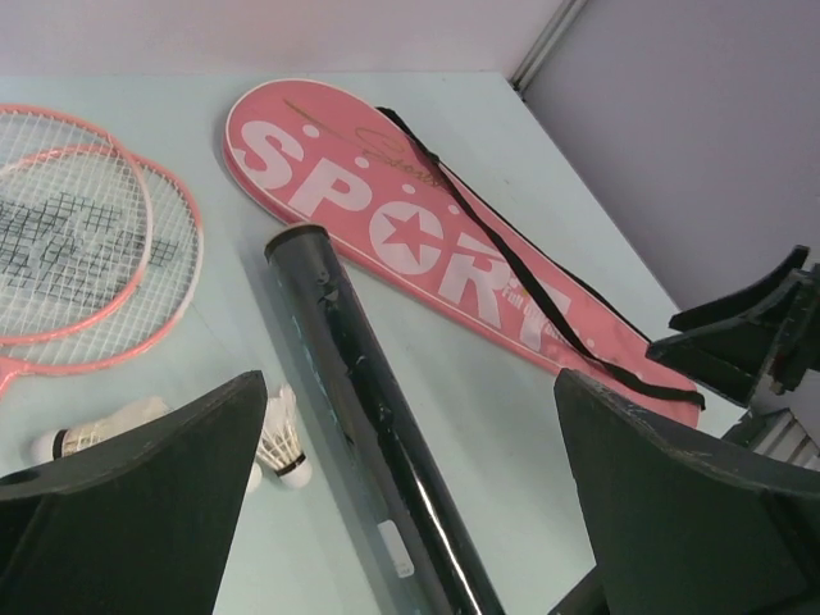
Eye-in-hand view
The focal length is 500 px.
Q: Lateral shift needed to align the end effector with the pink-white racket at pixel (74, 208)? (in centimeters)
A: The left-right offset of the pink-white racket at pixel (74, 208) with respect to the end effector is 30.4 cm to the left.
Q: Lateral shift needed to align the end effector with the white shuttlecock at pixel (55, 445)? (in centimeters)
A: The left-right offset of the white shuttlecock at pixel (55, 445) with respect to the end effector is 24.9 cm to the left.
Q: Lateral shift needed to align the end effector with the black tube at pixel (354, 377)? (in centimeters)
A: The left-right offset of the black tube with respect to the end effector is 4.9 cm to the left.
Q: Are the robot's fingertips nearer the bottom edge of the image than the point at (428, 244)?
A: Yes.
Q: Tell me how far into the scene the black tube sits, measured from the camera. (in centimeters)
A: The camera's distance to the black tube comes out to 43.3 cm.
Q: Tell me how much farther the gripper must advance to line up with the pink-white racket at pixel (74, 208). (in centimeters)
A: In the gripper's forward direction, the gap from the tips to the pink-white racket at pixel (74, 208) measures 27.7 cm.
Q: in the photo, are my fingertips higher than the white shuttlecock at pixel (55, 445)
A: Yes.
